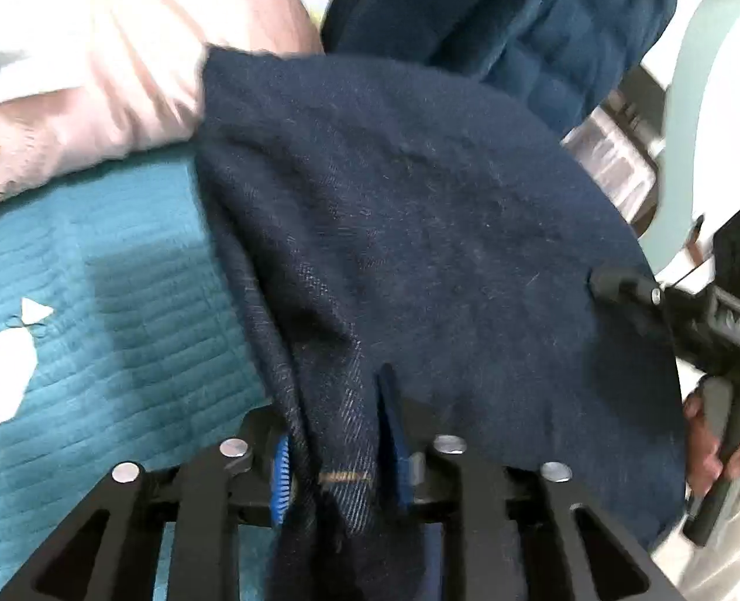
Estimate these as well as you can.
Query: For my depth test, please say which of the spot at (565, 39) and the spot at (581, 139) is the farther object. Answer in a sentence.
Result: The farther one is the spot at (581, 139).
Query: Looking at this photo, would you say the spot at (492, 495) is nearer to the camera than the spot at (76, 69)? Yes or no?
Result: yes
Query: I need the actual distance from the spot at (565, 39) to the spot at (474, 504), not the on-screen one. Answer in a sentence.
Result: The distance is about 589mm.
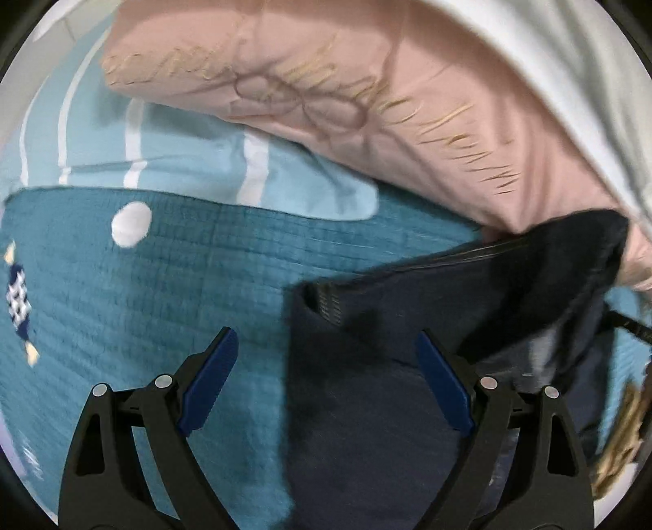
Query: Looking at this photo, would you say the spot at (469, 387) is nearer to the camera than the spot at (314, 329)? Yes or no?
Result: yes
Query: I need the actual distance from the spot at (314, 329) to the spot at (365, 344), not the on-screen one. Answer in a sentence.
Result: The distance is about 31mm.
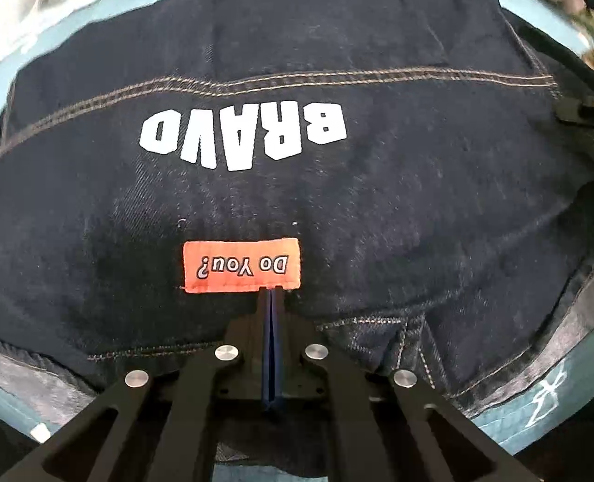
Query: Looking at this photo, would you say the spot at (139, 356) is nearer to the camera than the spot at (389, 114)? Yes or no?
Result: yes
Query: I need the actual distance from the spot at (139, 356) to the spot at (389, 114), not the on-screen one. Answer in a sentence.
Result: The distance is about 196mm.
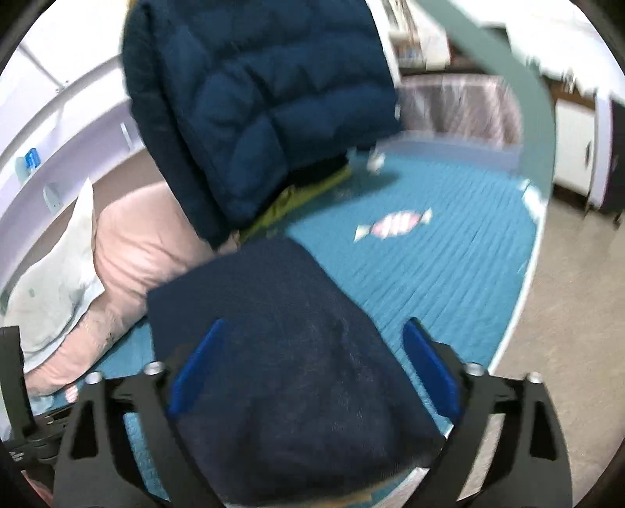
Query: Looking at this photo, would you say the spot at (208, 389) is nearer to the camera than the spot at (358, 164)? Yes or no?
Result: yes
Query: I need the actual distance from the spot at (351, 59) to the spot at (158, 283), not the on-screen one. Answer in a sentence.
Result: The distance is about 653mm.
